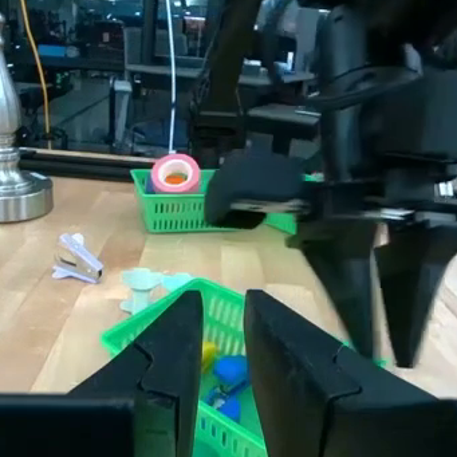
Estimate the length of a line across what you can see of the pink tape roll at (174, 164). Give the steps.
Actual size ~ 6.5 cm
Opposite edges: (150, 174), (200, 174)
Apparent size = 200 - 150 = 50 px
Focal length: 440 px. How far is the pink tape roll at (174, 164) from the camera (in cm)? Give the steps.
Depth = focal length * actual size / apparent size = 440 * 6.5 / 50 = 57.2 cm
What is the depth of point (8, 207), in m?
0.566
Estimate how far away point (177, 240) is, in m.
0.564
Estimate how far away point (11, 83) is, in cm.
55.7
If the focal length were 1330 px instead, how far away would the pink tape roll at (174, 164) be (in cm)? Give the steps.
Depth = focal length * actual size / apparent size = 1330 * 6.5 / 50 = 172.9 cm
